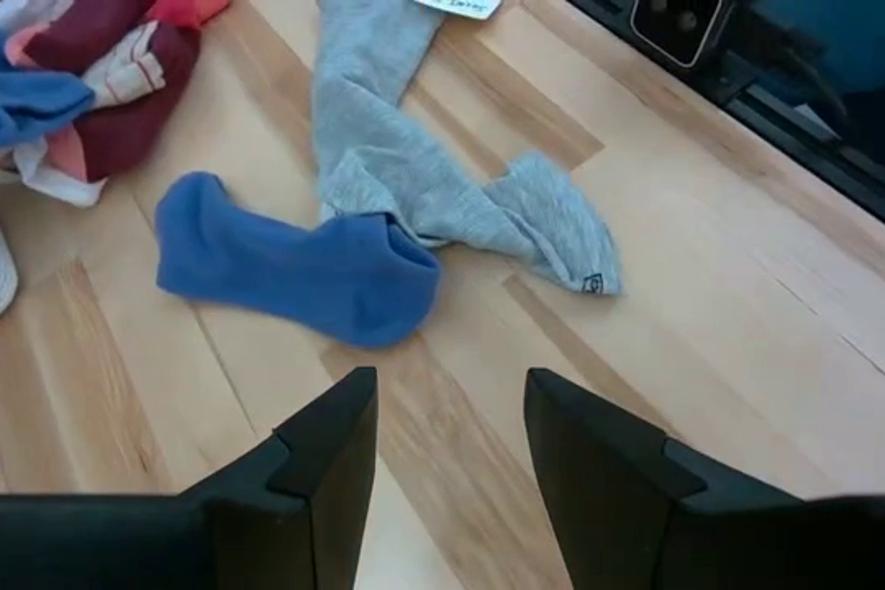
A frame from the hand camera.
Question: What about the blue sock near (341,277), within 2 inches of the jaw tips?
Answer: No

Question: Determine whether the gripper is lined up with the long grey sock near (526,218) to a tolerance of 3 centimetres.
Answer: No

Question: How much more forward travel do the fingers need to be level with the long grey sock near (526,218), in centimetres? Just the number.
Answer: 15.0

